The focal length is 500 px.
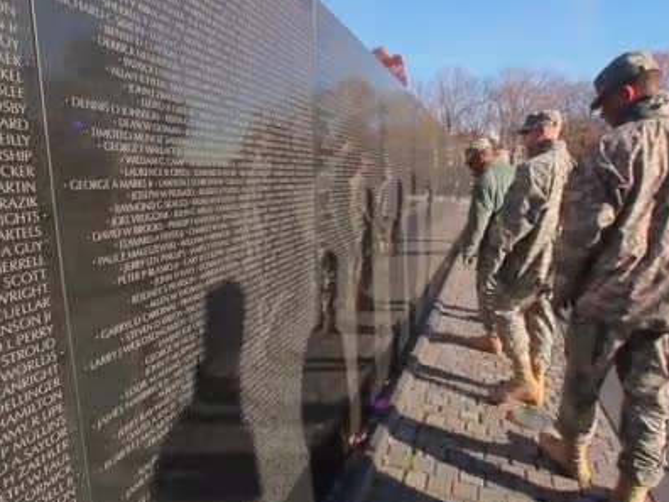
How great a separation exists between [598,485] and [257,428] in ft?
8.22

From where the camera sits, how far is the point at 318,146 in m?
2.97

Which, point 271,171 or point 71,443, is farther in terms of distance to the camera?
point 271,171

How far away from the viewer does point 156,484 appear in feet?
5.11

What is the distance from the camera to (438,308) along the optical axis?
807 cm

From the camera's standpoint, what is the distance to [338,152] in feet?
10.9

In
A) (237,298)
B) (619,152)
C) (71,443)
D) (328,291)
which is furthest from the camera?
(328,291)

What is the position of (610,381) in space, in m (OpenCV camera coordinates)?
(2.87, 1.35, 5.20)

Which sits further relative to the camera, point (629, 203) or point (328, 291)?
point (328, 291)

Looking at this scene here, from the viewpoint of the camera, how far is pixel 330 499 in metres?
3.21

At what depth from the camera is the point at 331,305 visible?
330 centimetres

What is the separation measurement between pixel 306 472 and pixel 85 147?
7.46 ft

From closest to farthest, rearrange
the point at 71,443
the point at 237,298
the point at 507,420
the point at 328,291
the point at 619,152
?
1. the point at 71,443
2. the point at 237,298
3. the point at 619,152
4. the point at 328,291
5. the point at 507,420

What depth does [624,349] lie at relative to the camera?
111 inches

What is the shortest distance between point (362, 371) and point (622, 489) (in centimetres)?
184

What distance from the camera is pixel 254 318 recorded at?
7.23ft

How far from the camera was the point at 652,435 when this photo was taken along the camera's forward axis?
8.90 ft

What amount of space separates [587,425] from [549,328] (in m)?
1.59

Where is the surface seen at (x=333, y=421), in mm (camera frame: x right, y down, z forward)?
(-6, 1119, 3281)

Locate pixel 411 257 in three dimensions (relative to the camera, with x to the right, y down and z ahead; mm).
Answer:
(947, 82, 6157)

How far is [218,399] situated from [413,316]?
4797mm

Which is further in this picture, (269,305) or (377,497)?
(377,497)

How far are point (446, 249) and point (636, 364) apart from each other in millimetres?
7979
